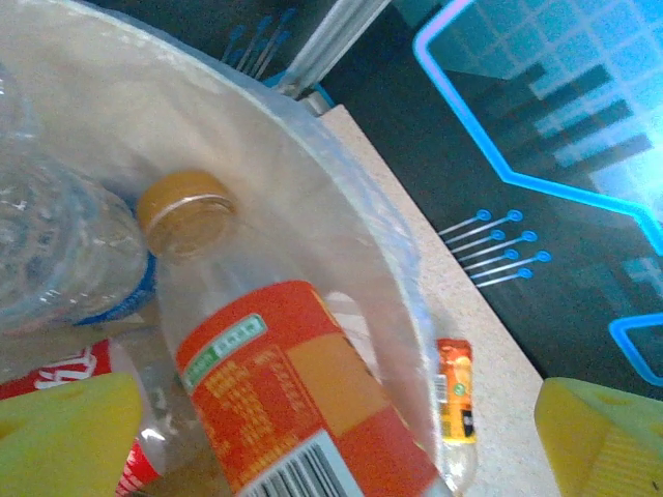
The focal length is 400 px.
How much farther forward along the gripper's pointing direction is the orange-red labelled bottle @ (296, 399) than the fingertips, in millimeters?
14 millimeters.
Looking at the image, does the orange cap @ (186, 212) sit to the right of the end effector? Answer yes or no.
No.
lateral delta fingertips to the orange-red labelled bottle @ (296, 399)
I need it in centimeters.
Left by 1.1 centimeters.
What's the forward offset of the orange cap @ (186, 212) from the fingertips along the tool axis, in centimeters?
8.8 centimeters.
